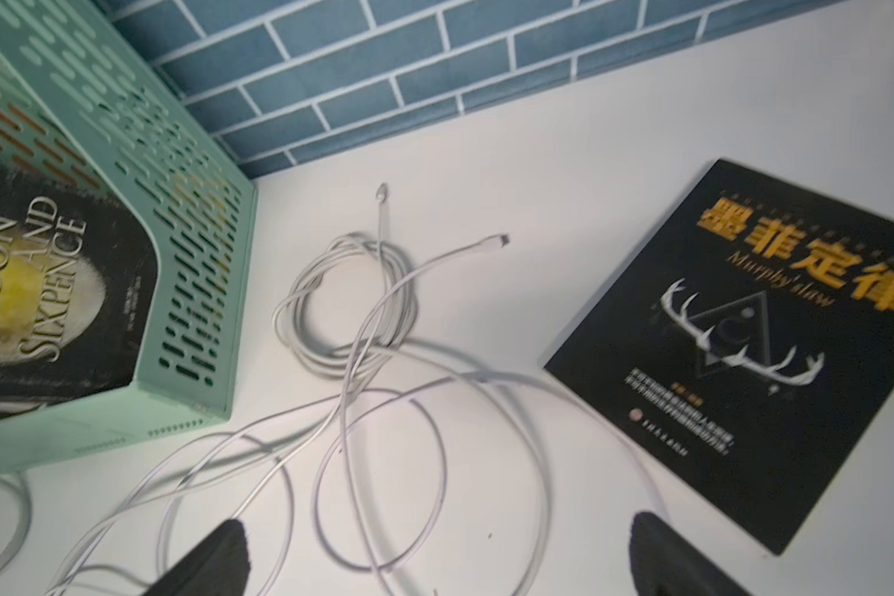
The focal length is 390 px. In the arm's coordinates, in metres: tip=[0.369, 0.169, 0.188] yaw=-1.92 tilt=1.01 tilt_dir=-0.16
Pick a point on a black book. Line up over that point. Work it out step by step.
Black book: pixel (742, 351)
Where the gripper would land: (512, 540)
Offset right in the picture ≈ 0.151 m
Offset up in the picture ≈ 0.094 m
Picture right, in the arm's axes = (cos(yaw), sin(yaw)) = (cos(-1.92), sin(-1.92)) = (-0.342, -0.940)
Picture up, in the arm's axes = (-sin(yaw), cos(yaw)) = (0.940, -0.342)
Move = offset right × picture right + offset up × picture up = 0.151 × (-0.342, -0.940) + 0.094 × (0.940, -0.342) = (0.037, -0.174) m
New position = tip + move = (0.369, 0.169) + (0.037, -0.174) = (0.406, -0.005) m
Distance to move = √(0.037² + (-0.174)²) = 0.178 m
Lined up already (within 0.02 m)? 0.178 ≥ 0.02, so no
